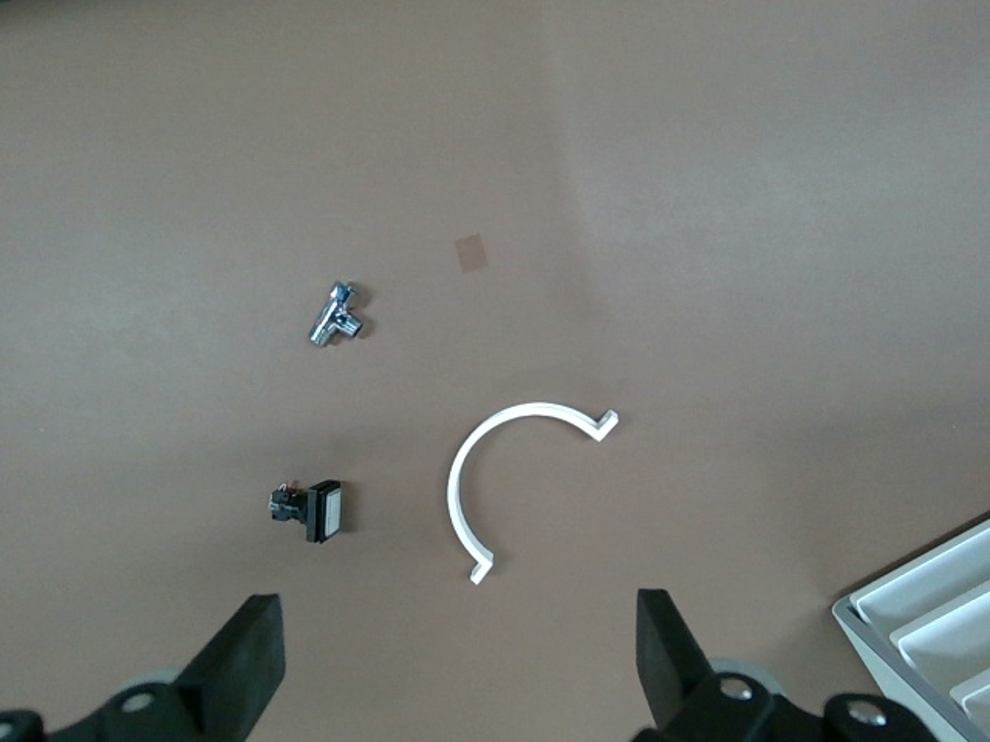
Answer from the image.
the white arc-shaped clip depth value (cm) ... 52.1
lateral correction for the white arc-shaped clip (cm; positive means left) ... -9.3
